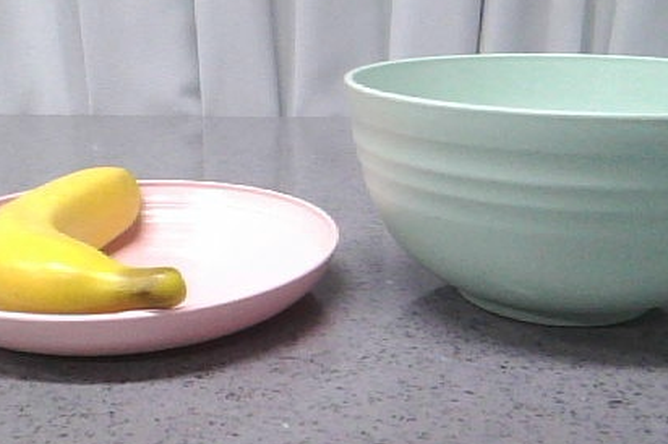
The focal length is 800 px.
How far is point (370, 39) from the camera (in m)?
0.824
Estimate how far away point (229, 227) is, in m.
0.445
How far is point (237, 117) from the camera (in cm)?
83.7
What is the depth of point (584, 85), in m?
0.428
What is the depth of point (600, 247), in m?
0.278
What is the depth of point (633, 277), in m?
0.288
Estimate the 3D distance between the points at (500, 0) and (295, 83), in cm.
21.8
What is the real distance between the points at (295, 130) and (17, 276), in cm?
60.9
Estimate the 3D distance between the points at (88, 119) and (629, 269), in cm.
68.7
